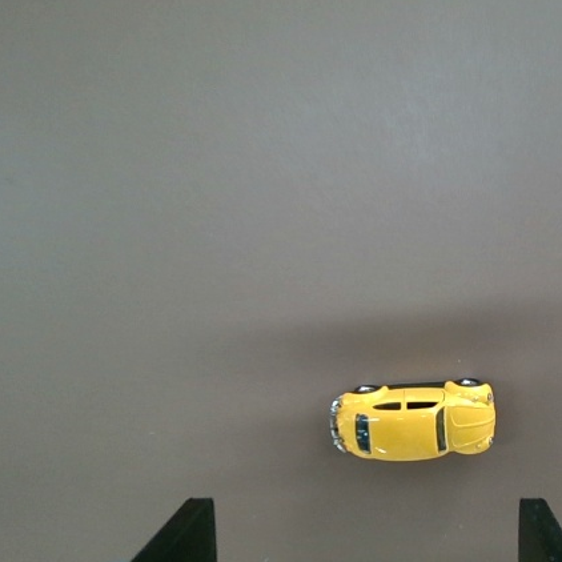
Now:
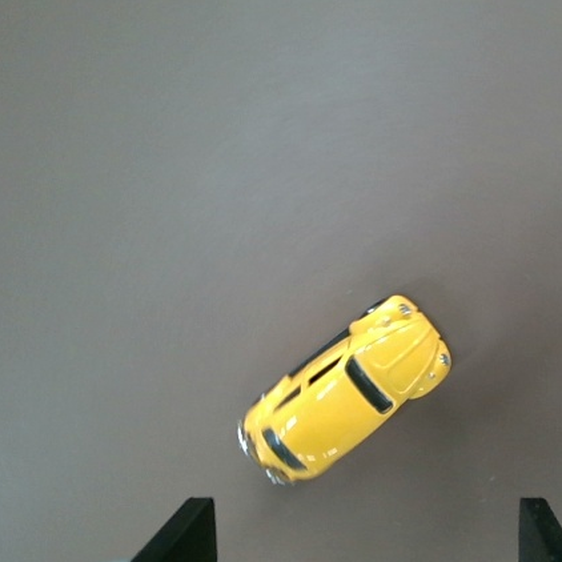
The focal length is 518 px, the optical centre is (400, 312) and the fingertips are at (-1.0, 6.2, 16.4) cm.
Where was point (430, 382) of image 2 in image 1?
[475, 450]
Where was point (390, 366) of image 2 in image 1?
[459, 427]
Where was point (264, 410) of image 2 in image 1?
[363, 400]
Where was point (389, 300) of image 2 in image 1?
[482, 385]
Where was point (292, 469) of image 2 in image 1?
[359, 447]
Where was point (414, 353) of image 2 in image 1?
[477, 428]
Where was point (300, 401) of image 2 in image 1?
[395, 414]
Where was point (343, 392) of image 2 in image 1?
[426, 425]
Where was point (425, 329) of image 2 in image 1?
[491, 417]
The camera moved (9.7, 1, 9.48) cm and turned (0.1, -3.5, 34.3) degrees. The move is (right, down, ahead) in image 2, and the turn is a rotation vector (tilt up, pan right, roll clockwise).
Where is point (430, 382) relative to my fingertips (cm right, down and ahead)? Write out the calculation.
In image 1: (475, 450)
Lens distortion: small
Without the rotation = (475, 450) rotated by (-0.1, 3.5, -34.3) degrees = (572, 376)
Disparity in x = 572 - 430 = 142 px
Pixels from centre = 572 - 400 = 172 px
Depth = (focal length × move right - pixels from centre × move ahead) / disparity = (518 × 9.7 - 172 × 9.48) / 142 = (5024.6 - 1630.56) / 142 = 3394.04 / 142 = 23.9 cm
Right of the camera = (x - centre x) × depth / focal length = (430 - 400) × 23.9 / 518 = 1.4 cm
Down from the camera = (y - centre y) × depth / focal length = (382 - 312) × 23.9 / 518 = 3.2 cm
From the fingertips = (right, down, depth) - fingertips = (1.4, 3.2, 23.9) - (-1.0, 6.2, 16.4) = (2.4, -3.0, 7.5) cm
Between the fingers? no
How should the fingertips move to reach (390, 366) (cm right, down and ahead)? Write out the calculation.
In image 1: (459, 427)
Lens distortion: small
Without the rotation = (459, 427) rotated by (-0.1, 3.5, -34.3) degrees = (545, 366)
Disparity in x = 545 - 390 = 155 px
Pixels from centre = 545 - 400 = 145 px
Depth = (focal length × move right - pixels from centre × move ahead) / disparity = (518 × 9.7 - 145 × 9.48) / 155 = (5024.6 - 1374.6) / 155 = 3650 / 155 = 23.5 cm
Right of the camera = (x - centre x) × depth / focal length = (390 - 400) × 23.5 / 518 = -0.5 cm
Down from the camera = (y - centre y) × depth / focal length = (366 - 312) × 23.5 / 518 = 2.4 cm
From the fingertips = (right, down, depth) - fingertips = (-0.5, 2.4, 23.5) - (-1.0, 6.2, 16.4) = (0.5, -3.8, 7.1) cm
Between the fingers? no
